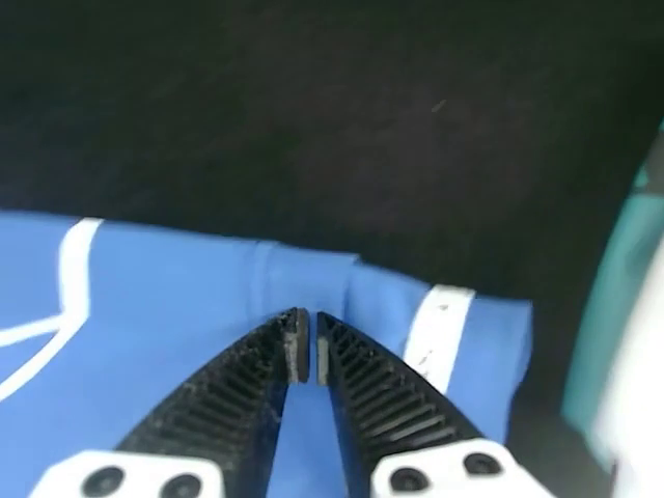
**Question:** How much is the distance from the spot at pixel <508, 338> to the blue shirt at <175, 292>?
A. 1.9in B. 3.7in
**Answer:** B

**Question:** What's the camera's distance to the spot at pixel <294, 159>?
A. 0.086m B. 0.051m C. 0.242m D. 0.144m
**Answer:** D

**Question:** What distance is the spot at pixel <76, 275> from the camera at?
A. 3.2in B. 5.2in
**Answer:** B

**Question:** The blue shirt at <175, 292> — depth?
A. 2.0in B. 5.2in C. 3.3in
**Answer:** B

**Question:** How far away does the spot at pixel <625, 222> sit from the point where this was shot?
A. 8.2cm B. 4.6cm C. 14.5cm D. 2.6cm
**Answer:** C

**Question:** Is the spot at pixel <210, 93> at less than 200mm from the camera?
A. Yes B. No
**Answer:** A

